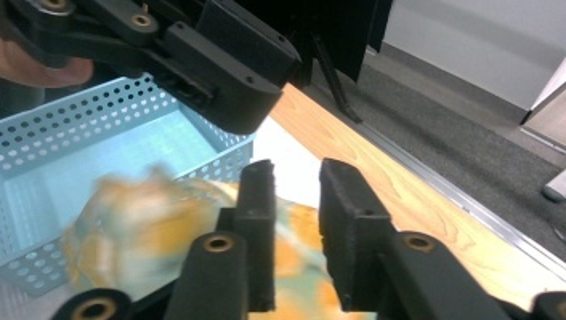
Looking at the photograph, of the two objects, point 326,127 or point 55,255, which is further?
point 326,127

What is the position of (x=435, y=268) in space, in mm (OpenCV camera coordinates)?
(27, 20, 64)

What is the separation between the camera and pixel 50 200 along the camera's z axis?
1.371ft

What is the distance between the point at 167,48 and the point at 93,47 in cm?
2.4

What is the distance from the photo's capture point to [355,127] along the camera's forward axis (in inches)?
58.30

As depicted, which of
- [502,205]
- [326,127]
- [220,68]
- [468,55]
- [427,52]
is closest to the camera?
[220,68]

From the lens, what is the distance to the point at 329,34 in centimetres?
147.7

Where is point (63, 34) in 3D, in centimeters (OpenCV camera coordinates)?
(-6.9, -4.0, 10.7)

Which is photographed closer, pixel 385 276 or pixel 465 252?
pixel 385 276

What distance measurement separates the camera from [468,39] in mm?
1515

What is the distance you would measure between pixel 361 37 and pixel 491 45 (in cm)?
53.9

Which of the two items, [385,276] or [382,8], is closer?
[385,276]

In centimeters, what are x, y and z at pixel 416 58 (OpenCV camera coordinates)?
(64.9, -49.8, 174.9)

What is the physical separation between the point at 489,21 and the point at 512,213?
768 millimetres

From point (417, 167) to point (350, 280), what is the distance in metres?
1.329

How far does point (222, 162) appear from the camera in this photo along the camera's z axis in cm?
37.9

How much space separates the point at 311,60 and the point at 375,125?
421 mm

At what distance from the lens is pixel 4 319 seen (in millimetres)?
321

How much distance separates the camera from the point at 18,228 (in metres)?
0.391

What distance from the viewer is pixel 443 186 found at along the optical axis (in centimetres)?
124.9

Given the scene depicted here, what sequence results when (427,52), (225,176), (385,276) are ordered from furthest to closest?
(427,52) > (225,176) > (385,276)

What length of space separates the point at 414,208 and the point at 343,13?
1128 millimetres

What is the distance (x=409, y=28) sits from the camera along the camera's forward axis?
1.708 meters
